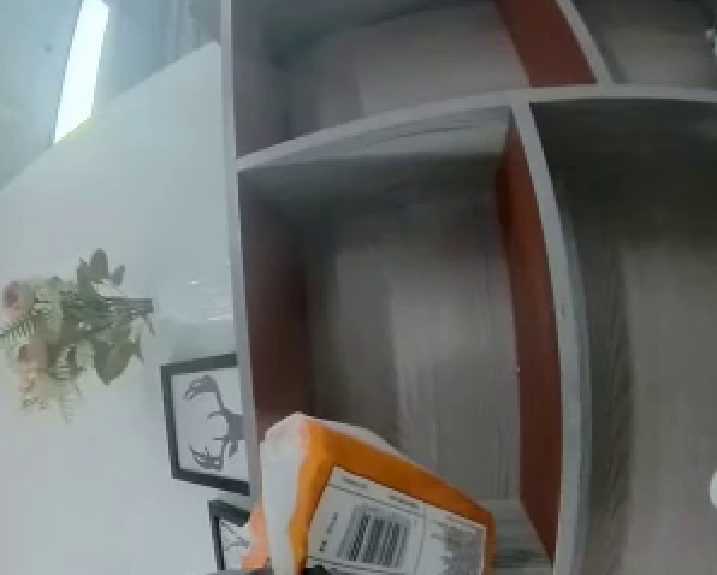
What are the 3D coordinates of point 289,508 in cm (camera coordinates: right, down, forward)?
(-1.9, 6.5, 9.3)

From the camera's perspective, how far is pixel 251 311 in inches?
10.83

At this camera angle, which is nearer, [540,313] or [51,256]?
[540,313]

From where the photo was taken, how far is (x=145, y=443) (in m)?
0.430

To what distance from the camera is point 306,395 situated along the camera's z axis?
0.356 m

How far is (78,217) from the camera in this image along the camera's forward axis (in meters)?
0.548

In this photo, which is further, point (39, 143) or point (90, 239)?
point (39, 143)

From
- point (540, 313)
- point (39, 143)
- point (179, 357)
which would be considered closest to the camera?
point (540, 313)

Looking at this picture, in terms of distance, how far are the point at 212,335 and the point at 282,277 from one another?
148 millimetres

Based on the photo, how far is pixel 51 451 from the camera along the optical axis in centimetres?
48.7

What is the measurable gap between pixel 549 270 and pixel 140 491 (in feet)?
1.881

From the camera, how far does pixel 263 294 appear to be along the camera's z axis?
0.300m

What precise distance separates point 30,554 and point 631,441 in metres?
1.132

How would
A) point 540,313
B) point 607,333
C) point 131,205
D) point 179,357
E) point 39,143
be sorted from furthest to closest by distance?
point 39,143 > point 131,205 > point 179,357 > point 607,333 > point 540,313

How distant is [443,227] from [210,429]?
344 millimetres

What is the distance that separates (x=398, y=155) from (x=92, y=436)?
0.595 metres

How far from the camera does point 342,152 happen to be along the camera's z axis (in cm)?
29.7

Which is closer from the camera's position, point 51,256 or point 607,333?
point 607,333

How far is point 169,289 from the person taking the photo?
0.452 meters

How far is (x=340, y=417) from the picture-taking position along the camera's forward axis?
1.209 ft

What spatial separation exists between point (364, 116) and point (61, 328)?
0.406 m

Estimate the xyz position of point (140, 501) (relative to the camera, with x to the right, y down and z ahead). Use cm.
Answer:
(-32.6, 30.9, 41.6)

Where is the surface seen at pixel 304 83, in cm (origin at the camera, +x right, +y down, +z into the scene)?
(-6.1, -26.4, 45.9)
